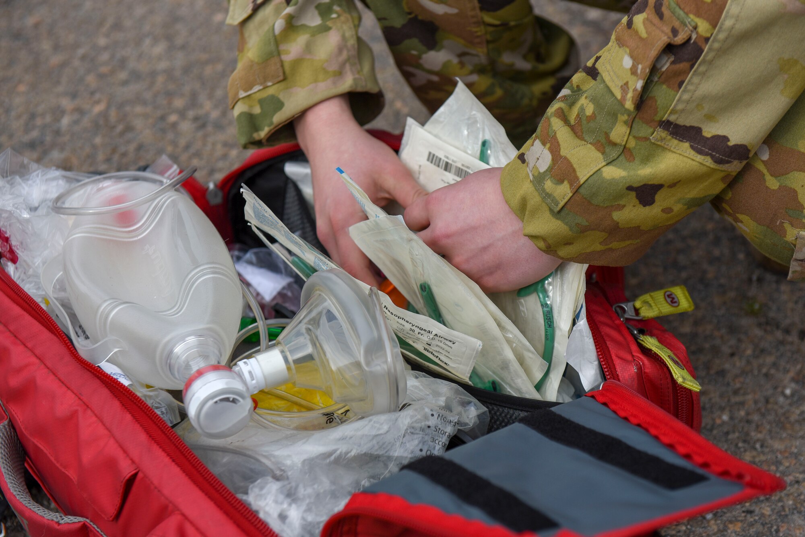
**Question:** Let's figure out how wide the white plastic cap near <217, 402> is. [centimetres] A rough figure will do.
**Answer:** I'd put it at 4 centimetres.

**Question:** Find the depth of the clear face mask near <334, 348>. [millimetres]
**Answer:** The depth is 678 millimetres.

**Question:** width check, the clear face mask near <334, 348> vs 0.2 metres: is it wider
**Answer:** no

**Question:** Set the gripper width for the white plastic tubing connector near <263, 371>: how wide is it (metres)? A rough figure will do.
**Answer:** My estimate is 0.03 metres.

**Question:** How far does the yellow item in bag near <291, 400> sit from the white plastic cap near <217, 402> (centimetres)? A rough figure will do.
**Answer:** I get 14 centimetres.

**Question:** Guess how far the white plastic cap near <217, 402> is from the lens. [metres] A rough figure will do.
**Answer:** About 0.61 metres.

